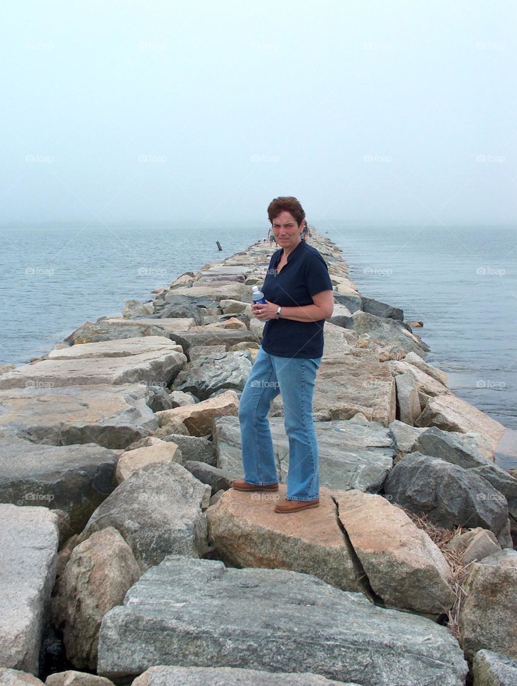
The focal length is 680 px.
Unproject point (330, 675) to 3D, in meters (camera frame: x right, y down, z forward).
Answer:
(0.27, 1.24, 2.51)

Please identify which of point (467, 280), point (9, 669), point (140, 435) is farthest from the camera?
point (467, 280)

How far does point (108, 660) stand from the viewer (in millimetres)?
2599

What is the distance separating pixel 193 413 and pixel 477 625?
286 centimetres

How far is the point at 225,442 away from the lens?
4657mm

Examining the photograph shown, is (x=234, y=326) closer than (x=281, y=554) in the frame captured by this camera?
No

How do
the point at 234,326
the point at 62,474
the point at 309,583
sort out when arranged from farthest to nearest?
the point at 234,326 > the point at 62,474 > the point at 309,583

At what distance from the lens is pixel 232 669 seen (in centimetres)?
236

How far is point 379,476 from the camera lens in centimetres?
438

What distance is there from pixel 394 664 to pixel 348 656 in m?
0.18

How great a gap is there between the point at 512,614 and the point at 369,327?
7988mm

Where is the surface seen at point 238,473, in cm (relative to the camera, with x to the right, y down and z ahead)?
(-13, 84, 436)

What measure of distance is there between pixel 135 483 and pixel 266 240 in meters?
39.0

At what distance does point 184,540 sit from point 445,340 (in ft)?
35.9

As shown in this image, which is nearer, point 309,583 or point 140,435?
point 309,583

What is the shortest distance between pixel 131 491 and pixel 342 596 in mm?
1240

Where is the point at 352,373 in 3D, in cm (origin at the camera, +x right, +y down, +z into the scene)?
(95, 31, 688)

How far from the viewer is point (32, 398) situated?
5.86 meters

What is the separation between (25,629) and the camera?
2569mm

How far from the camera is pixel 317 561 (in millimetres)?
3213

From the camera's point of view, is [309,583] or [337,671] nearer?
[337,671]

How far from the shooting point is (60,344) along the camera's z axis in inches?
429

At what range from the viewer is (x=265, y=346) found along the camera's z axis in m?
3.57
